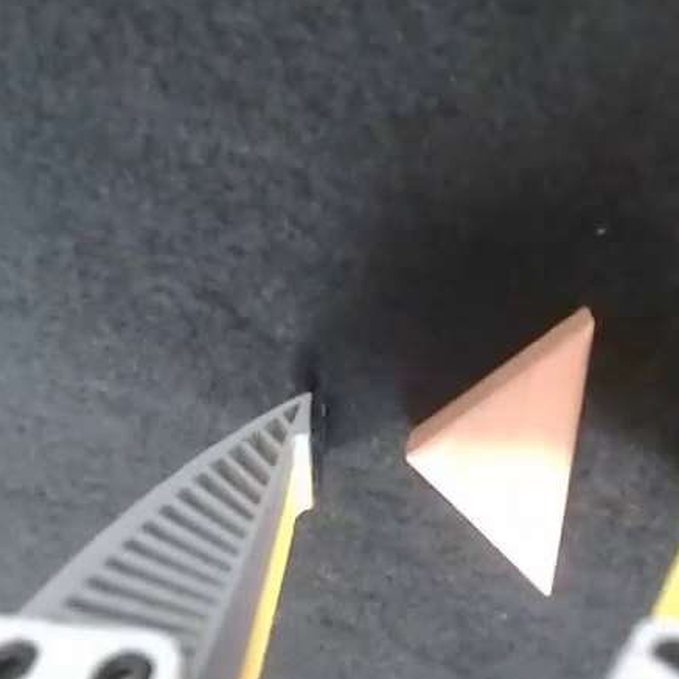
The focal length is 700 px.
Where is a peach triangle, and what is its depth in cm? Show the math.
Pixel: (508, 438)
Opposite edges: (415, 427), (573, 453)
Span in pixels = √((573 - 415)² + (453 - 427)²) = 160 px
Physical span ≈ 2.5 cm
Distance = focal length × physical span / span in pixels = 700 × 2.5 / 160 = 10.9 cm
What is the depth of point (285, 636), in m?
0.14
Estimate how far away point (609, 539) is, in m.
0.12
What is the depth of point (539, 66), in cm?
9.1
